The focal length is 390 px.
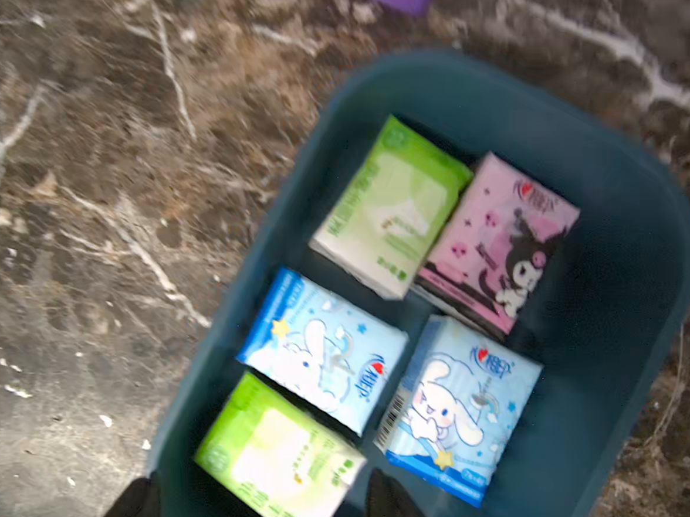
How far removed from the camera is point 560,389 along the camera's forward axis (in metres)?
0.22

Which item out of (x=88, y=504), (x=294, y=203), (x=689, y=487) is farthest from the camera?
(x=689, y=487)

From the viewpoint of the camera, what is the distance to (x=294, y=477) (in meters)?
0.19

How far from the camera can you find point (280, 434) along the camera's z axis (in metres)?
0.19

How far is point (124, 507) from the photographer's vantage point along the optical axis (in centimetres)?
7.1

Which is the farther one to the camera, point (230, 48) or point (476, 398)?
point (230, 48)

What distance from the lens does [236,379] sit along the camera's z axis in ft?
0.72

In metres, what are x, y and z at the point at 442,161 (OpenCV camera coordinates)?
(0.045, -0.045, 0.212)

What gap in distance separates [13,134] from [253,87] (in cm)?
15.7

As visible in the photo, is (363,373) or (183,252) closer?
(363,373)

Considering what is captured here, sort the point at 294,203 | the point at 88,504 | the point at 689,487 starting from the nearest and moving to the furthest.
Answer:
the point at 294,203
the point at 88,504
the point at 689,487

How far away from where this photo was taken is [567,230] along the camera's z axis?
0.729 feet

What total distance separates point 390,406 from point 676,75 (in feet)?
0.79

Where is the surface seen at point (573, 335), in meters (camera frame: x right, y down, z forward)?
(0.110, 0.037, 0.228)

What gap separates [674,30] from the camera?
275mm

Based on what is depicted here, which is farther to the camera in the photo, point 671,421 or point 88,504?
point 671,421

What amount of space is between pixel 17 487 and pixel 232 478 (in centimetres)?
14.4

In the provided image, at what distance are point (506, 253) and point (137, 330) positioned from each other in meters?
0.20

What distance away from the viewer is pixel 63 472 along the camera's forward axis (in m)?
0.20

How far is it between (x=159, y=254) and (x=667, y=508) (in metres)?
0.31

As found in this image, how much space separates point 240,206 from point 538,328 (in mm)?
177

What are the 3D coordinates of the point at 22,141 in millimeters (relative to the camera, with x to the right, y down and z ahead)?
(-205, -70, 215)

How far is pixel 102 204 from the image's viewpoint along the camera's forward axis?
22.0 centimetres
